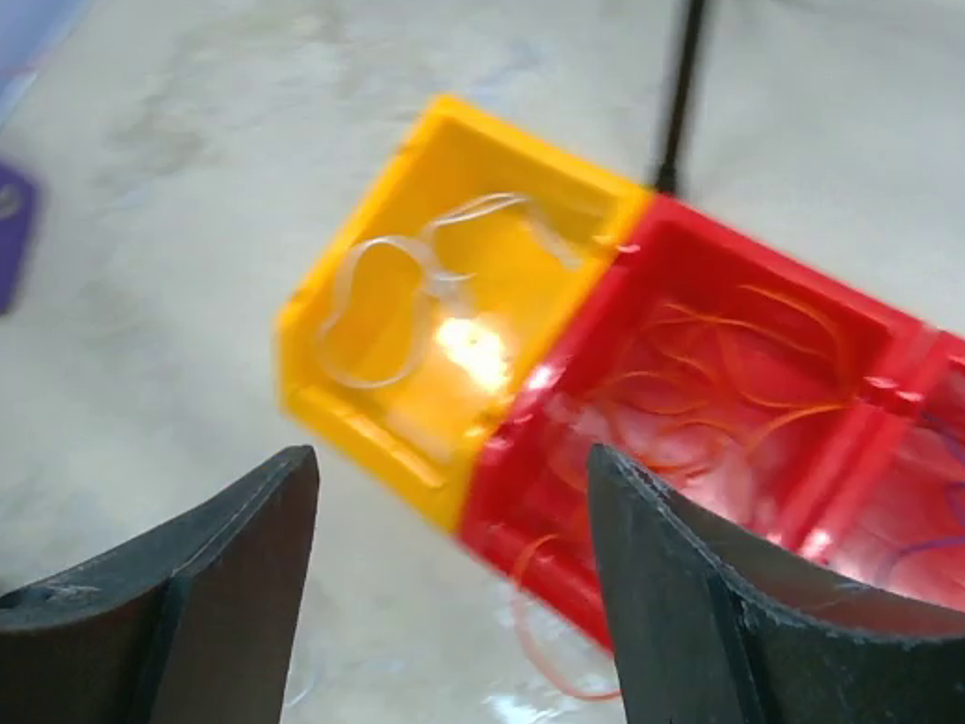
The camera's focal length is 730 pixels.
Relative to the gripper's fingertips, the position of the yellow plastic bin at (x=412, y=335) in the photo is higher.
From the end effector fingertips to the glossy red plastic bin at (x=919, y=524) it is 27 cm.
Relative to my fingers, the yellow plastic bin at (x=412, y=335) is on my left.
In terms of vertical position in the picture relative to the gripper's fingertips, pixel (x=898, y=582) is further down.
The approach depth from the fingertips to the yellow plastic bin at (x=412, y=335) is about 20 cm.
